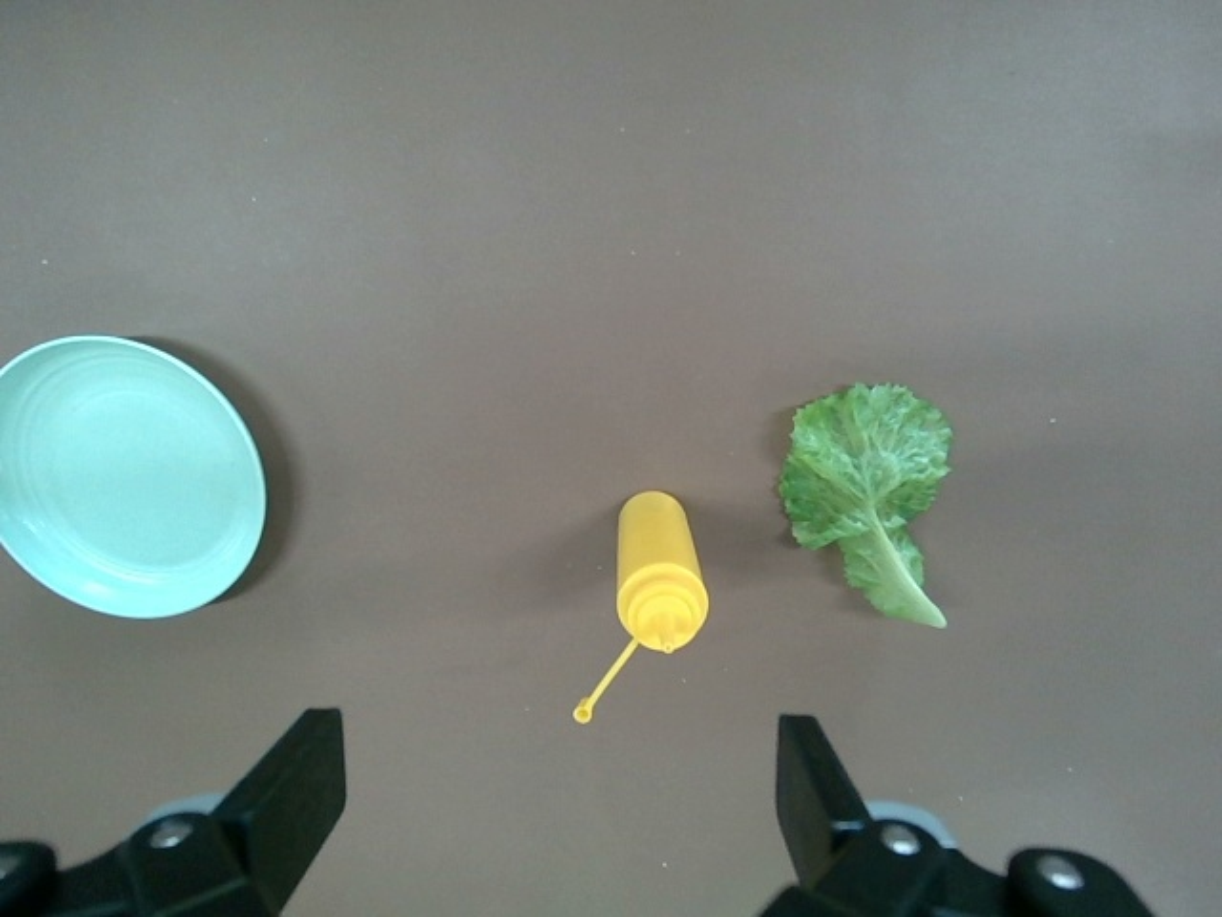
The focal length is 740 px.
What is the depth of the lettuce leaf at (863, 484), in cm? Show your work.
True size ≈ 14.2 cm
Endpoints: (860, 590), (867, 384)
Size in pixels = √((867 − 860)² + (590 − 384)²) = 206 px
Distance = focal length × true size ÷ size in pixels = 740 × 14.2 ÷ 206 = 51.0 cm
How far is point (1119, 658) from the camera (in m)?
0.543
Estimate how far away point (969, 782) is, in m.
0.574
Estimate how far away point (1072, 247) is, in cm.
46.6
